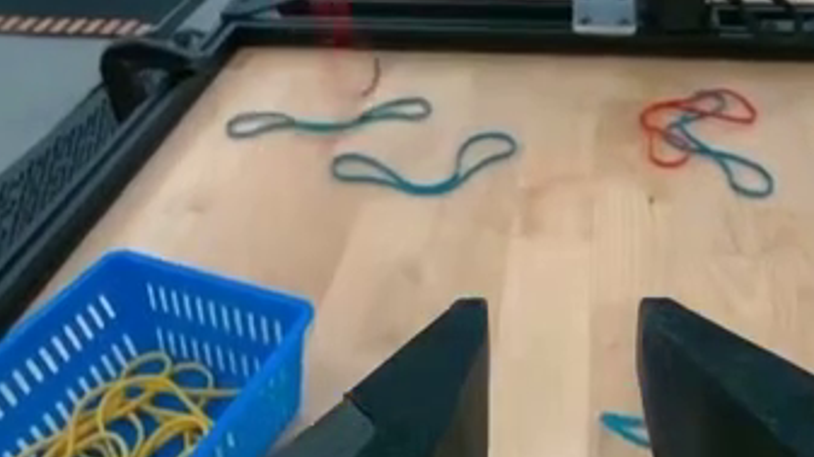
1. Should the hand be moved left or right to match up with the blue basket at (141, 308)?
left
2. Would the blue basket remain out ahead of the end effector after it moves 9 centimetres forward?
yes
